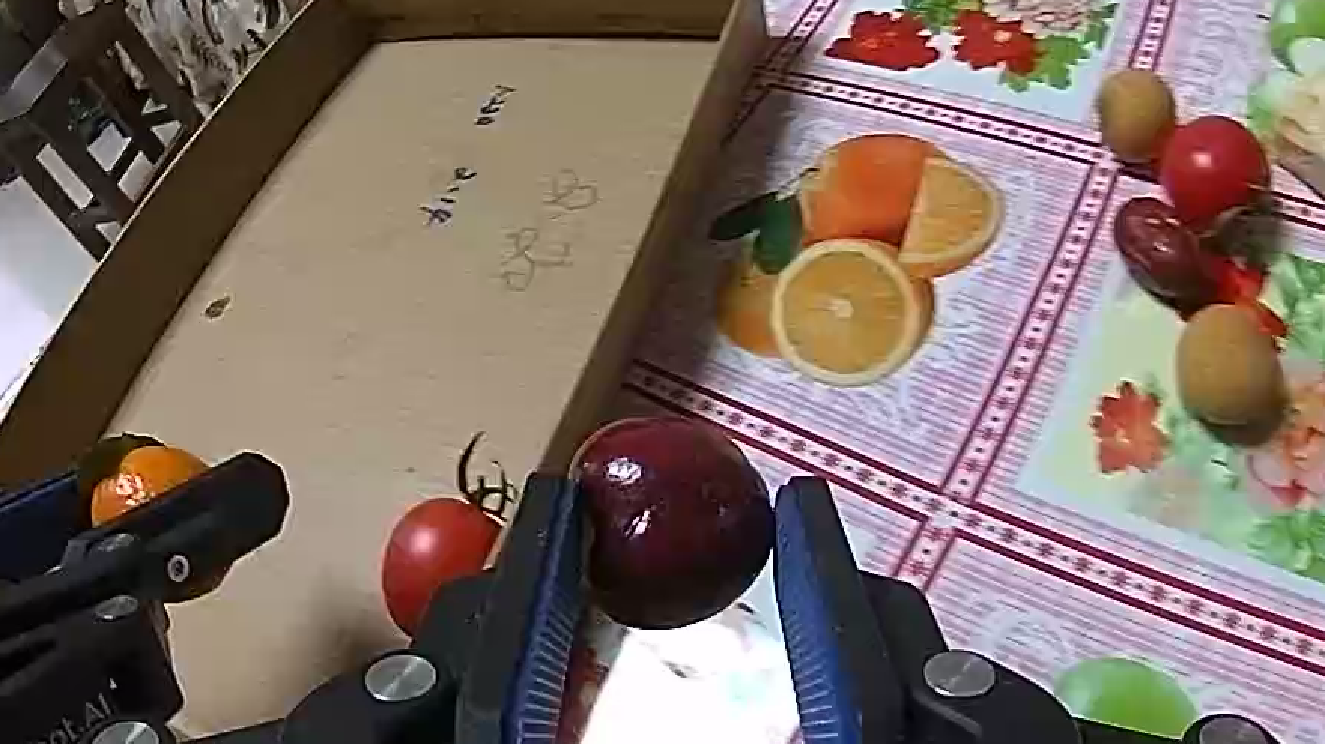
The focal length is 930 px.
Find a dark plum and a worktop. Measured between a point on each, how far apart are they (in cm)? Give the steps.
Dark plum: at (673, 541), depth ≈ 11.7 cm
Worktop: at (1098, 583), depth ≈ 17.9 cm
Offset in the image plane ≈ 9.9 cm
Depth offset = 17.9 − 11.7 = 6.2 cm
Distance = √(offset in the image plane² + depth offset²) = √(9.9² + 6.2²) = 11.7 cm
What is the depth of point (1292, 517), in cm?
17.0
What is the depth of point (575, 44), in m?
0.357
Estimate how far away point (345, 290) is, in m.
0.300
